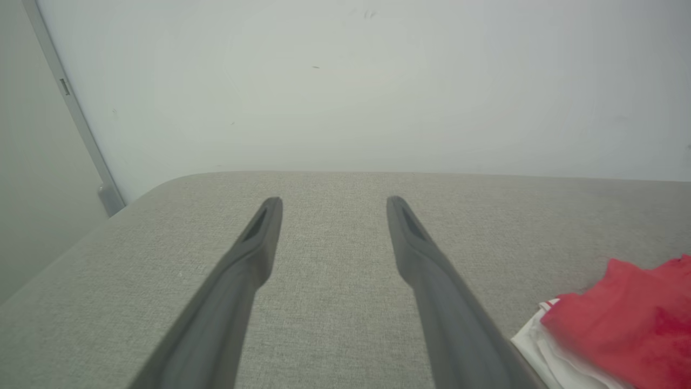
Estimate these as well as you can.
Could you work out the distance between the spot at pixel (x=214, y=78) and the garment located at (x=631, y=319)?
Around 28.0 inches
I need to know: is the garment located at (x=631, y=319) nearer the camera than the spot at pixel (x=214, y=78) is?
Yep
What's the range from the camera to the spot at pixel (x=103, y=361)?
Around 7.7 inches
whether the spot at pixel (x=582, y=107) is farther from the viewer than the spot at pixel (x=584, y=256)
Yep
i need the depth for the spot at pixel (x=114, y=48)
Around 22.1 inches
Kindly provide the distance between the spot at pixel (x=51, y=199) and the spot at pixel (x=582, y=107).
Around 47.0 inches
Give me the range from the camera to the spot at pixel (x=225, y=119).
Around 24.5 inches
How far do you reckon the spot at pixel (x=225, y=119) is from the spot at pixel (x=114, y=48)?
Around 11.0 inches
